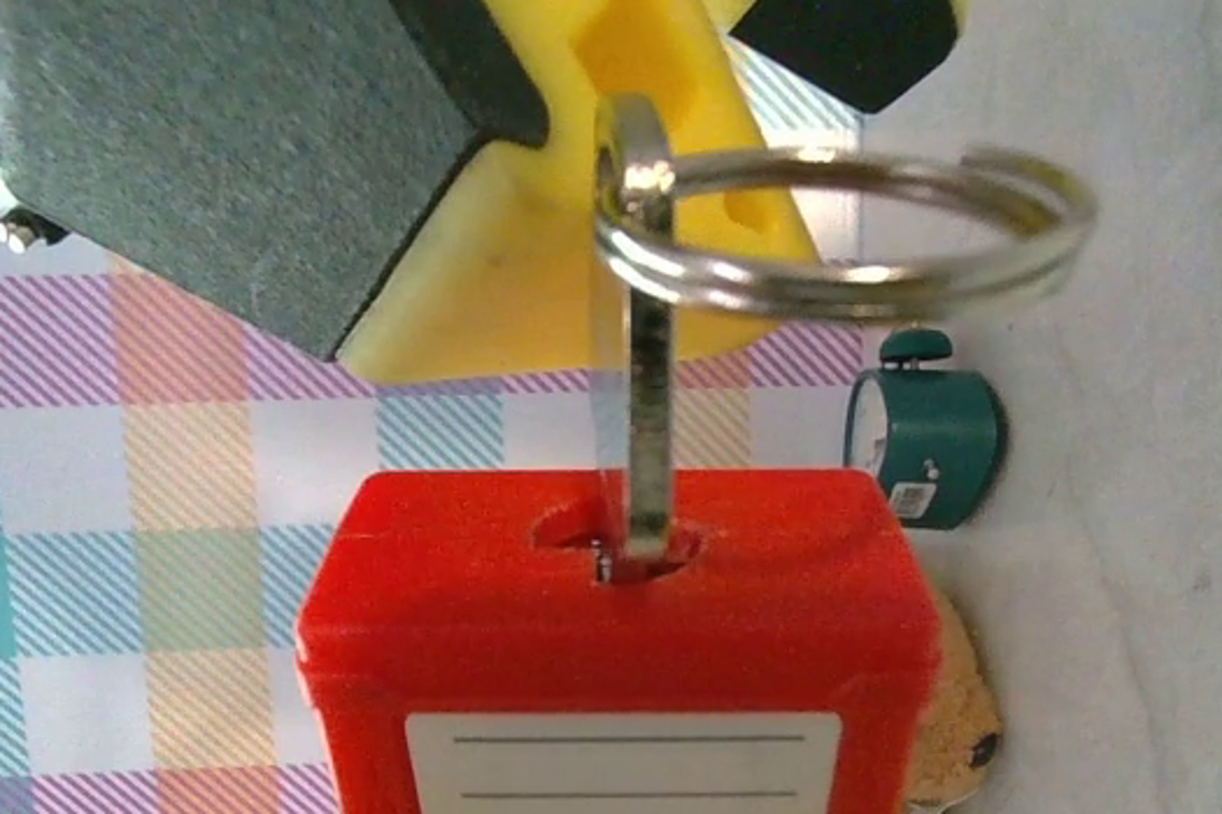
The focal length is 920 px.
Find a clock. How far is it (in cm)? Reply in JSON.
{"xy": [927, 429], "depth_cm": 43.0}
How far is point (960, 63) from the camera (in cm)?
46.9
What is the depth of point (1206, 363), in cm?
29.7
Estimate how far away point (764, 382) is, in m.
0.649
